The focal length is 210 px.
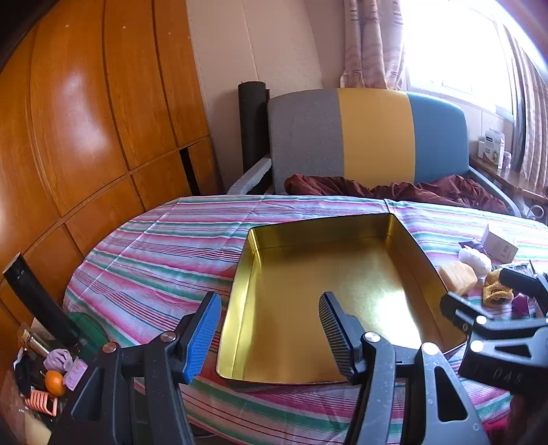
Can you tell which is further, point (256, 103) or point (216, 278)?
point (256, 103)

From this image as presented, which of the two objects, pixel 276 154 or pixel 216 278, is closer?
pixel 216 278

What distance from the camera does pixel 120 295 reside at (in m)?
0.356

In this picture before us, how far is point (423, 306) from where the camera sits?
23.4 centimetres

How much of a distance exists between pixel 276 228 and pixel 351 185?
0.357 m

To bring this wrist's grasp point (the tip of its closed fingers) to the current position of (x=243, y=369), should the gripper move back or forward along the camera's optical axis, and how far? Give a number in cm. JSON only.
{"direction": "forward", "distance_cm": 9.0}

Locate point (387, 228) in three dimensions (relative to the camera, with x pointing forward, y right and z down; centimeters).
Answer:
(35.8, 22.5, -2.0)

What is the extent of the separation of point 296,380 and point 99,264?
61.0 centimetres

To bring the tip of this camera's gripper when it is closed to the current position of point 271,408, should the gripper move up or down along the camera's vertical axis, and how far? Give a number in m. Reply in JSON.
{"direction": "down", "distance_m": 0.149}

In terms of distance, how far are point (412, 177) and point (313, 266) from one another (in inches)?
35.02

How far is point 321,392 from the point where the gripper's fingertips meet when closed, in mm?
153

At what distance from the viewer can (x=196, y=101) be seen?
112.5 cm

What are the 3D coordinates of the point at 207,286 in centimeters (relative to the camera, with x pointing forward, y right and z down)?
(35.6, -11.0, 8.4)

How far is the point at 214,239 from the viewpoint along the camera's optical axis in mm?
475

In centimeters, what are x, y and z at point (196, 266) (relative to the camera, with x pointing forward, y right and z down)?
(40.5, -14.7, 5.5)

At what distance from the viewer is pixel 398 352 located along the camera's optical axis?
0.065m

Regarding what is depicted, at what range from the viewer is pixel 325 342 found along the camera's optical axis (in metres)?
0.235

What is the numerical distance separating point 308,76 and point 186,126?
797 millimetres

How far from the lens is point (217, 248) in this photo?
1.454 feet

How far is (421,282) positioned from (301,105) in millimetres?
999

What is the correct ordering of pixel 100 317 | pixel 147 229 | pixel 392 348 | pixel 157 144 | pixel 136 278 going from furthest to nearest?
pixel 157 144 → pixel 147 229 → pixel 136 278 → pixel 100 317 → pixel 392 348

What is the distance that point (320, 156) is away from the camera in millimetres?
975

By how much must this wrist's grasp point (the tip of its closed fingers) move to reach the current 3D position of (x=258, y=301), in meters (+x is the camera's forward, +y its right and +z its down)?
(0.179, -0.017, 0.059)

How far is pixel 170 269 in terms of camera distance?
0.409 metres

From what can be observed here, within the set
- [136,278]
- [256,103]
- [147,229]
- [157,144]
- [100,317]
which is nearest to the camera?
[100,317]

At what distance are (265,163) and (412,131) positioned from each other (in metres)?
0.774

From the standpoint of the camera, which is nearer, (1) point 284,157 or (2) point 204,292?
(2) point 204,292
